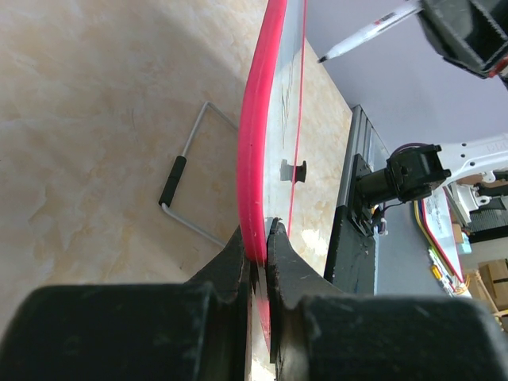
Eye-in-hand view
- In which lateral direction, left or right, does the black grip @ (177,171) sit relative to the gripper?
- left
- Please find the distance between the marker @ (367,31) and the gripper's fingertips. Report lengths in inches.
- 6.4 in
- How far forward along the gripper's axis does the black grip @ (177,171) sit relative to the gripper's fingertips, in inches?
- 4.4 in
